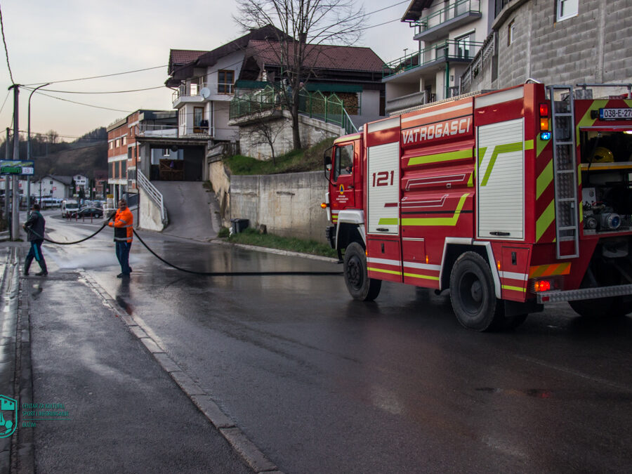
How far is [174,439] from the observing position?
4.72m

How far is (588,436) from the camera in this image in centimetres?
474

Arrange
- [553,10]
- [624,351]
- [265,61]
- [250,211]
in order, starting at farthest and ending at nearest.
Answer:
1. [265,61]
2. [250,211]
3. [553,10]
4. [624,351]

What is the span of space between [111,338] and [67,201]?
72.8m

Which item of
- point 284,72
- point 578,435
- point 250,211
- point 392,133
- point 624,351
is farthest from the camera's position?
point 284,72

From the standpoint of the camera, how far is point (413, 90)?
44733 millimetres

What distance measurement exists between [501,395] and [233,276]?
413 inches

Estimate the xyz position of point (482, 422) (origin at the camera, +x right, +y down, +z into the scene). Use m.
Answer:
(1.34, 1.49, 5.07)

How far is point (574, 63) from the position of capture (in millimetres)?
16325

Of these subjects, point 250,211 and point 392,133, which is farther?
point 250,211

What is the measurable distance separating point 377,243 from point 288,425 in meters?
5.89

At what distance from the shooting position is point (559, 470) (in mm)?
4150

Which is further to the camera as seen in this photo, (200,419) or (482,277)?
(482,277)

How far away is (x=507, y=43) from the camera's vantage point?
68.9 ft

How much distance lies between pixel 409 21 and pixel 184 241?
25.8 m

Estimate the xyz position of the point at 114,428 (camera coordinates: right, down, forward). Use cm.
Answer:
(-160, 152, 493)

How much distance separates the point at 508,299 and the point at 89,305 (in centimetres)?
709

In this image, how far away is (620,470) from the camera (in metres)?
4.14

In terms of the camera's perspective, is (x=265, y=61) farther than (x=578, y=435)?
Yes

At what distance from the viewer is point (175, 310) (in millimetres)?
10386

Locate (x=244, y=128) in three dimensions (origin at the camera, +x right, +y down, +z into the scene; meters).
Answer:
(-4.47, -6.77, 39.17)

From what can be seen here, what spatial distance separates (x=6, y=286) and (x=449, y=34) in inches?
1373

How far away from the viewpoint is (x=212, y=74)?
5375 cm
